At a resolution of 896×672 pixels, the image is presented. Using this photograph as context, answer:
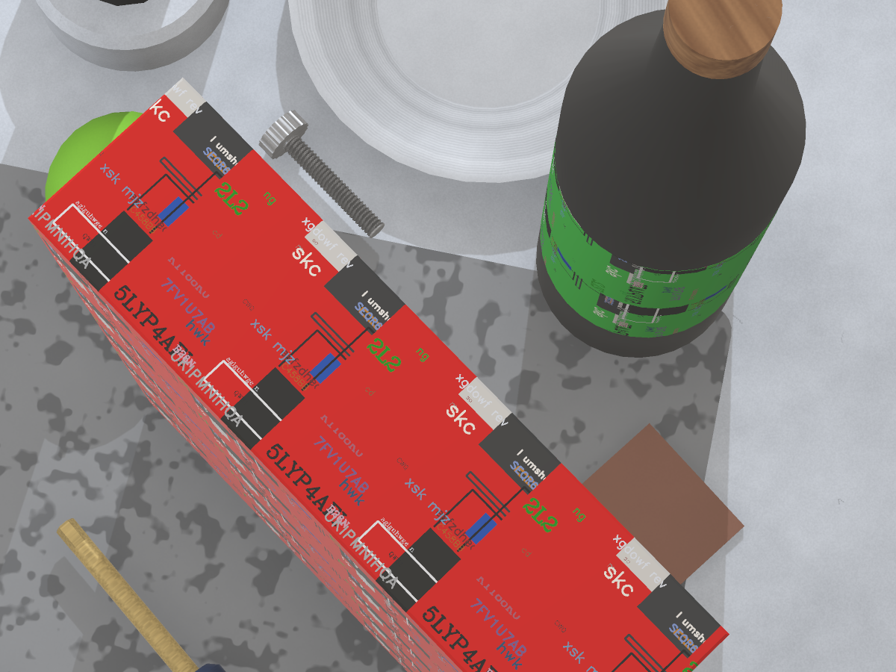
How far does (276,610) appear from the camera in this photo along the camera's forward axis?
931mm

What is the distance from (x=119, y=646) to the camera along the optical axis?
36.56 inches

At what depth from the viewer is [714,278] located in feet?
2.724

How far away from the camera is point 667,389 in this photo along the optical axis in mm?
948

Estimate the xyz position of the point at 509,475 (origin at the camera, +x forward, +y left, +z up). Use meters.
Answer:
(0.648, -0.016, -0.036)

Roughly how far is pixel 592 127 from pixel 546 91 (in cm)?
21.4

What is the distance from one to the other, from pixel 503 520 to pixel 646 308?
0.229 metres

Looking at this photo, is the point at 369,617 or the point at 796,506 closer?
the point at 369,617

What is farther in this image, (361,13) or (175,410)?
(361,13)

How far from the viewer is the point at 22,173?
3.160ft

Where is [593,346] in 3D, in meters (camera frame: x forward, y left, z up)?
(0.949, -0.055, -0.004)

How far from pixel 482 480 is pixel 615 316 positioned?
9.68 inches

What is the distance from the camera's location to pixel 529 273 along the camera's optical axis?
3.139 ft

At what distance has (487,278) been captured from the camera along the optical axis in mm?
956

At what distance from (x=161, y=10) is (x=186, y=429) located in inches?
6.69

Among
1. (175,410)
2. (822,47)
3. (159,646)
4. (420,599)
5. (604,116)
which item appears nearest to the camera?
(420,599)

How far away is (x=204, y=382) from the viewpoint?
0.653 m
